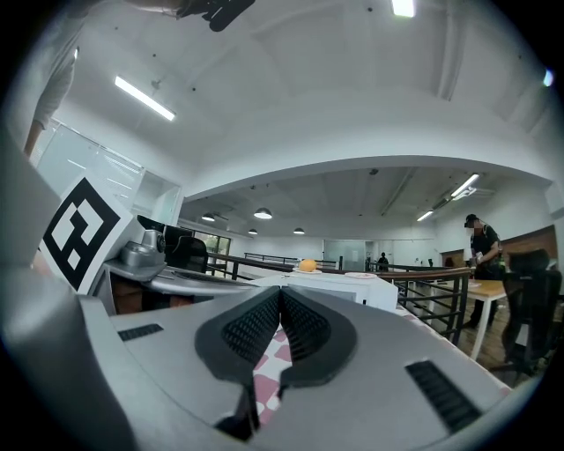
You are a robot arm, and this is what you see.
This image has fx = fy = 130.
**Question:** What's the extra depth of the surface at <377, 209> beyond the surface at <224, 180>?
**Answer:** 2.63 m

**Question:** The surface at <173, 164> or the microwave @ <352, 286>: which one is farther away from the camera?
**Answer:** The surface at <173, 164>

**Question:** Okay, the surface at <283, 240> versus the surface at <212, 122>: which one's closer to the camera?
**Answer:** The surface at <212, 122>

